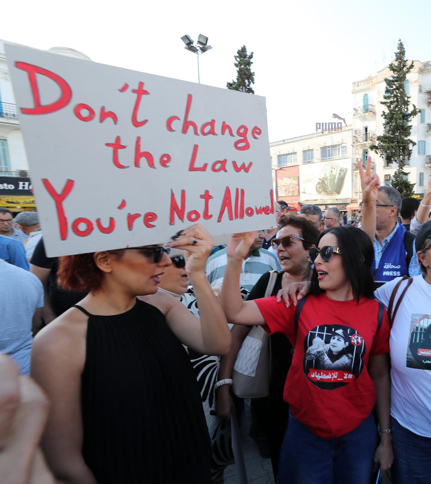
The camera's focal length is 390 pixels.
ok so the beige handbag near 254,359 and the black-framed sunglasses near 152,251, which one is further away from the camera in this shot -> The beige handbag is farther.
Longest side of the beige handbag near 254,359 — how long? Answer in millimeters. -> Around 480 mm long.
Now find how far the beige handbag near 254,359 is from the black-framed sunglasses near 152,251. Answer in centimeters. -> Close to 67.1 cm.
